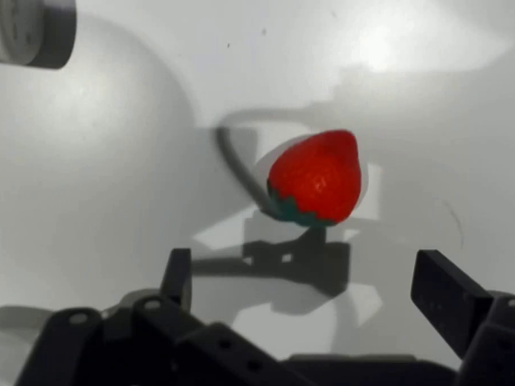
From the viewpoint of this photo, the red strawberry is 18.9 cm away.
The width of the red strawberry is 4.4 cm.
